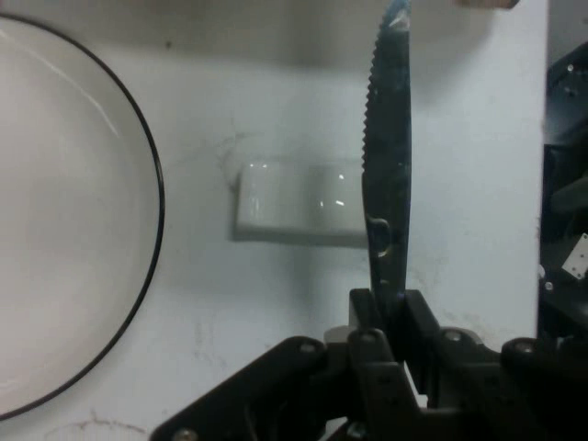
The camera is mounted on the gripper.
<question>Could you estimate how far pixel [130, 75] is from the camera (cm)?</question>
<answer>27.3 centimeters</answer>
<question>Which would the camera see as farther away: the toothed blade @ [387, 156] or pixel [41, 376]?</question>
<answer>Pixel [41, 376]</answer>
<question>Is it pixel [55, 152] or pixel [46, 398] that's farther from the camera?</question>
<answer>Pixel [55, 152]</answer>
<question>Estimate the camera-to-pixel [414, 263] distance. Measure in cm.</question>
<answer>25.9 centimeters</answer>
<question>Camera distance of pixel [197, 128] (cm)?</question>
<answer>26.9 centimeters</answer>
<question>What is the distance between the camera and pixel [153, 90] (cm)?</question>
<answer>27.2 centimeters</answer>
